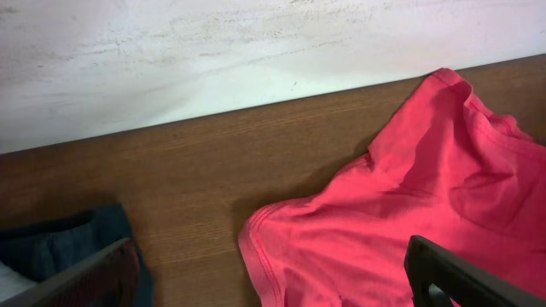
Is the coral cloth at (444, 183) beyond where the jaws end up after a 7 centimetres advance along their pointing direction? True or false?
true
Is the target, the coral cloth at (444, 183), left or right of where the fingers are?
right
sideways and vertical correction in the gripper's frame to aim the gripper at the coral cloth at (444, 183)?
right 18.0 centimetres, down 8.3 centimetres
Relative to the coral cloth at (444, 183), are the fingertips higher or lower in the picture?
lower
